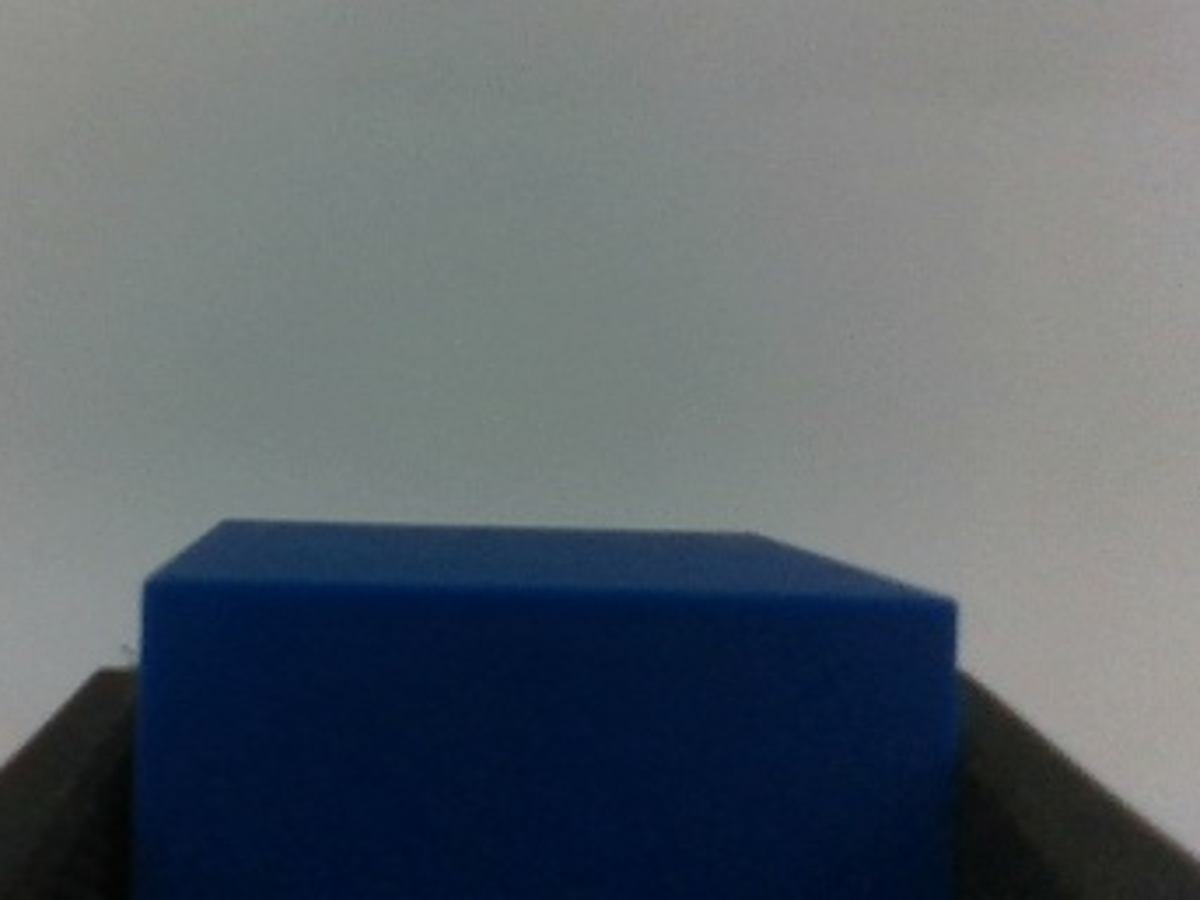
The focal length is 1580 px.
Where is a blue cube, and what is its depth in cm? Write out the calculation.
Position in the image: (547, 772)
Opposite edges: (138, 766), (956, 766)
Size in pixels = 956 − 138 = 818 px
Real size ≈ 5.4 cm
Distance = focal length × real size / size in pixels = 1580 × 5.4 / 818 = 10.4 cm
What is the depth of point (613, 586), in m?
0.110
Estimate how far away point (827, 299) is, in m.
0.299
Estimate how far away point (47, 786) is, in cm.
9.6
